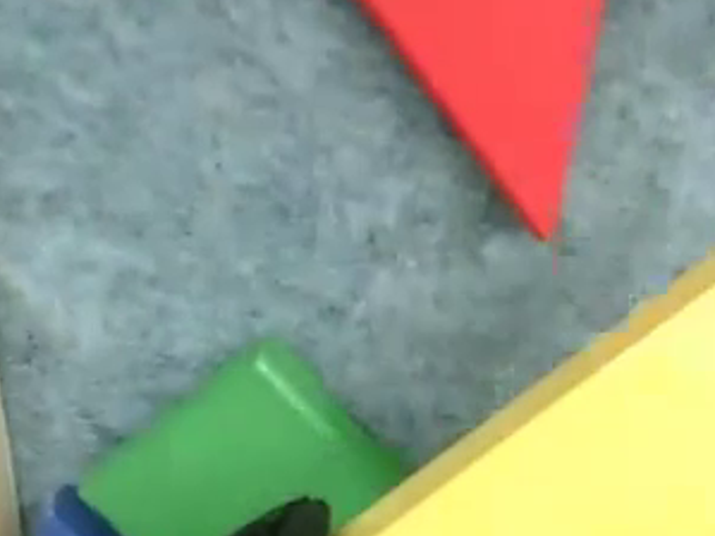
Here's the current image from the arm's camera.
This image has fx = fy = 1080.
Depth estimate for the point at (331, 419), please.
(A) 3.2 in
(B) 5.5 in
B

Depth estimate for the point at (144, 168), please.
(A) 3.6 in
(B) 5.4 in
B

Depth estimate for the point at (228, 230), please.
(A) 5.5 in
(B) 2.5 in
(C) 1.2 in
A

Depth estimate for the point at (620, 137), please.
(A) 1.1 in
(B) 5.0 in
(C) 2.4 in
B

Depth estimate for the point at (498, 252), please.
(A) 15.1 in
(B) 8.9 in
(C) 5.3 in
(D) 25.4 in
C

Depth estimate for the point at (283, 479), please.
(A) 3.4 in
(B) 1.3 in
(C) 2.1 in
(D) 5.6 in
D

